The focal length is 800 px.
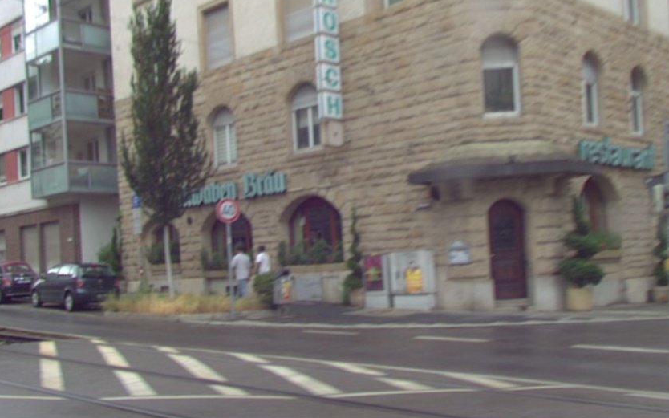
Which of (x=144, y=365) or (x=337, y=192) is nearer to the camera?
(x=144, y=365)

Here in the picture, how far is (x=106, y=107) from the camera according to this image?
33784 millimetres

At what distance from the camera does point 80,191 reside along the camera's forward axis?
32414 mm

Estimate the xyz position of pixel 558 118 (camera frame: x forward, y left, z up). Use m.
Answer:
(20.77, -5.67, 2.22)

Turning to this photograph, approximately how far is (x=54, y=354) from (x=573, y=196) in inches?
535

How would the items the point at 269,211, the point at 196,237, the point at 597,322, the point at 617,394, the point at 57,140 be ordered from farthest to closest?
the point at 57,140 → the point at 196,237 → the point at 269,211 → the point at 597,322 → the point at 617,394

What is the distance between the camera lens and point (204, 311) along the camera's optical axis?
20.3 m

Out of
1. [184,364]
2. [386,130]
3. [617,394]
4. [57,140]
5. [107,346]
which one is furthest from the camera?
[57,140]

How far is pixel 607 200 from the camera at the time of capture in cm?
2342

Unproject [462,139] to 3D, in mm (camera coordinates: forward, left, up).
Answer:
(19927, -3104, 1649)

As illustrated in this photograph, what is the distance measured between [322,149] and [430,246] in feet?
15.1

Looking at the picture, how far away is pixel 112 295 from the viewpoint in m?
24.6

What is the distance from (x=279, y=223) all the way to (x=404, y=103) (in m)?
5.68

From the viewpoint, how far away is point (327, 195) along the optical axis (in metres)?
23.0

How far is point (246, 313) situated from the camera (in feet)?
66.3

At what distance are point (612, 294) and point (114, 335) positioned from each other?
13.5m

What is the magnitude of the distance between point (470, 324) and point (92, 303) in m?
12.2

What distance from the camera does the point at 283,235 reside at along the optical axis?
24488 millimetres

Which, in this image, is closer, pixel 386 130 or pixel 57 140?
pixel 386 130

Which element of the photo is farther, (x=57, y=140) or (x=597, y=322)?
(x=57, y=140)

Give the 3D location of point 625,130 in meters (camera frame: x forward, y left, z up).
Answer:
(23.60, -8.31, 2.16)

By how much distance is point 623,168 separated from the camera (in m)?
23.4

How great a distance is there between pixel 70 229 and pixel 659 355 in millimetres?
26567
